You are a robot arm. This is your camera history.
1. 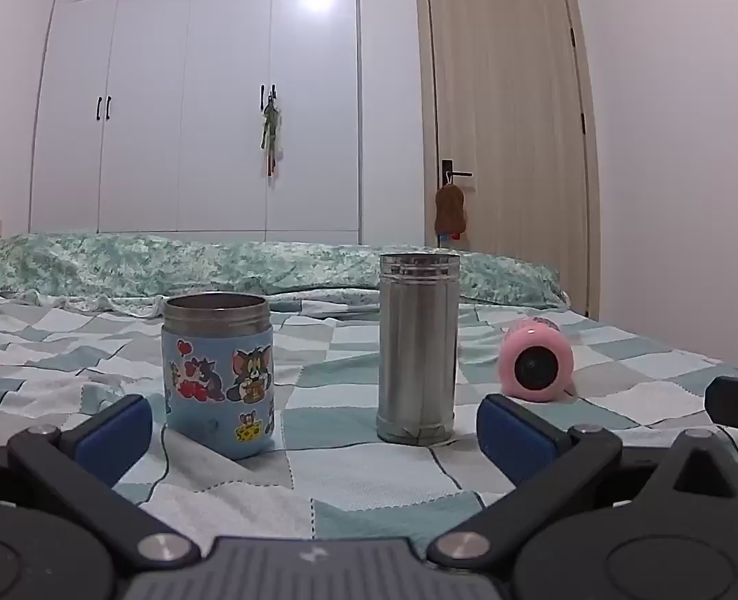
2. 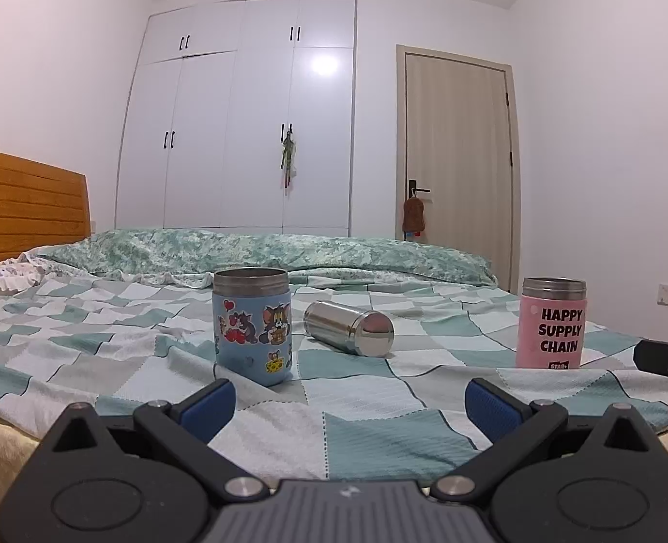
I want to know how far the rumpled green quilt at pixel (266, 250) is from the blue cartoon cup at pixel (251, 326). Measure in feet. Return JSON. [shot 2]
{"answer_ft": 3}
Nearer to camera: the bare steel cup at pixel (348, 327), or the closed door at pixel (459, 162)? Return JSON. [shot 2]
{"answer": "bare steel cup"}
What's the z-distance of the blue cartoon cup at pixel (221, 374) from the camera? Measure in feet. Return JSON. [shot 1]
{"answer_ft": 1}
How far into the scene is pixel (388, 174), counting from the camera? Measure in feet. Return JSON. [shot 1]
{"answer_ft": 8}
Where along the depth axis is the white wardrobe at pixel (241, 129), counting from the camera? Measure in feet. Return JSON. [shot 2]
{"answer_ft": 8}
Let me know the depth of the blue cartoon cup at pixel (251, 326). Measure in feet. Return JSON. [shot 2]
{"answer_ft": 1}
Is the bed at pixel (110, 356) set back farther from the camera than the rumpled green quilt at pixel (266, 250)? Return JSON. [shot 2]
{"answer": false}
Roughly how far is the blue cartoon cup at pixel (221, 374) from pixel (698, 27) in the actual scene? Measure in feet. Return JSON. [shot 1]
{"answer_ft": 7}
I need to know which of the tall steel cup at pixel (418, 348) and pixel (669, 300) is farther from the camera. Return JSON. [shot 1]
{"answer": "pixel (669, 300)"}
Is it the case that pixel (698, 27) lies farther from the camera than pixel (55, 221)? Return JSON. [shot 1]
{"answer": false}
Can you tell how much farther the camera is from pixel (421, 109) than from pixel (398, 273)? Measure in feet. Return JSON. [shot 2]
{"answer_ft": 4}
